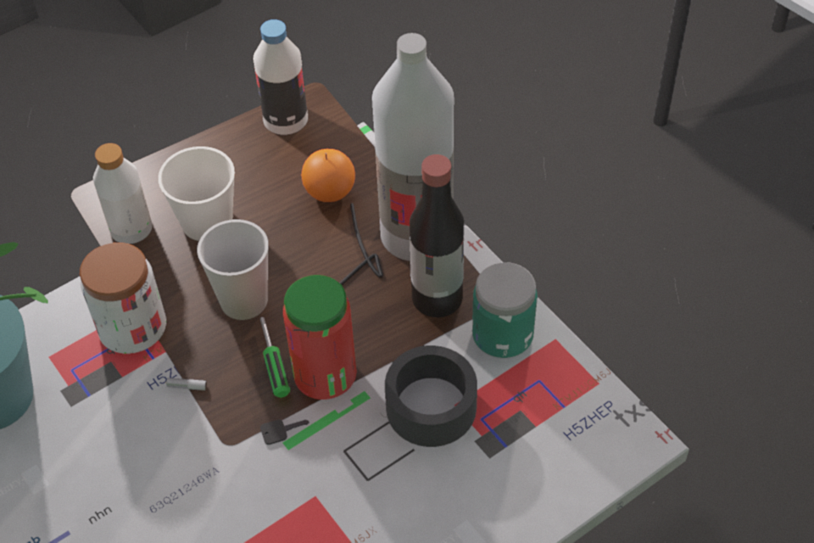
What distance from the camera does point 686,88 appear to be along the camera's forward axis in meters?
2.622

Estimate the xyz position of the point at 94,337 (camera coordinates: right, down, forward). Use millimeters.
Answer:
(-361, 76, 1508)

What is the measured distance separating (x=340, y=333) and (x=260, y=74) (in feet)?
1.376

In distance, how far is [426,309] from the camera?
1.504 meters

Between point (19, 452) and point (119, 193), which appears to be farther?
point (119, 193)

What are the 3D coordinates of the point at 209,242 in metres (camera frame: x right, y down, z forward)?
(-0.224, -0.033, 1.474)

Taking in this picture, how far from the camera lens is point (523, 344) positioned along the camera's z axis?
1.461 meters

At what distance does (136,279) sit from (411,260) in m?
0.303

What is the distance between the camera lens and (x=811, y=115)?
2.570 m

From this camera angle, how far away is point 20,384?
140.1cm

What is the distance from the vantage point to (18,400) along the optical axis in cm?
141.5

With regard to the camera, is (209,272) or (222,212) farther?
(222,212)

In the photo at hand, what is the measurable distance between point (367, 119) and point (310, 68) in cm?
18.9

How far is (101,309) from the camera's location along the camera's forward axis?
1420 mm

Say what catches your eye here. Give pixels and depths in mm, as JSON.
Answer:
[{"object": "bottle", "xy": [409, 136], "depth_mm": 1389}]

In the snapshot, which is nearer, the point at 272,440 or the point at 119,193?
the point at 272,440

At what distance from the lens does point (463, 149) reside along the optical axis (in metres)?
2.536

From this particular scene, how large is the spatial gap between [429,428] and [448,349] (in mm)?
98
